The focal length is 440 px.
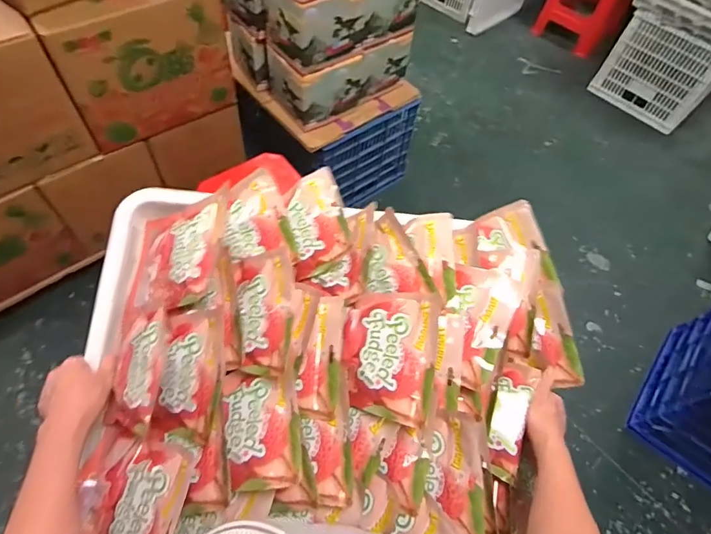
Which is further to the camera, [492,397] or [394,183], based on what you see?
[394,183]

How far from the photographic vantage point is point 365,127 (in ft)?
5.122

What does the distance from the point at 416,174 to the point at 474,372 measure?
1.489 meters

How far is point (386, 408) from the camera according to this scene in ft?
1.719

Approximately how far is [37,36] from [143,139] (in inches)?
15.35

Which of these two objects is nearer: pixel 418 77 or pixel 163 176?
pixel 163 176

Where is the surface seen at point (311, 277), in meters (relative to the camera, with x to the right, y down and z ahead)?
(-0.062, 0.014, 0.609)

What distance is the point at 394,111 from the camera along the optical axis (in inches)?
62.92

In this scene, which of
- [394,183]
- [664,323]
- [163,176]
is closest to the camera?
[163,176]

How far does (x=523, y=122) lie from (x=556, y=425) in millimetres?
2099

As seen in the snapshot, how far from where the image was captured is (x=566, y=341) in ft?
2.134

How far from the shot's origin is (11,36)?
96.7 cm

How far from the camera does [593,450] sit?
1400mm

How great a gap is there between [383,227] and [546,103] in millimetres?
2150

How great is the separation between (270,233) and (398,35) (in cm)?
112.2

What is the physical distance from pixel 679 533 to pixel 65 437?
1.609 m

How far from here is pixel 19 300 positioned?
1447 mm

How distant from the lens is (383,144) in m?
1.725

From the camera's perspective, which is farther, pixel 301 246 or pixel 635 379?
pixel 635 379

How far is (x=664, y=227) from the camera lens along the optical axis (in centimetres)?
179.7

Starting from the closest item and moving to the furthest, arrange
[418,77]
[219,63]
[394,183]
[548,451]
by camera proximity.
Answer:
[548,451], [219,63], [394,183], [418,77]

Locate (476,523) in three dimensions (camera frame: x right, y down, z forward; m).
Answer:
(0.137, 0.292, 0.507)

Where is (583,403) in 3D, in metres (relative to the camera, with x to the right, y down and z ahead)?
(0.778, 0.465, 1.531)
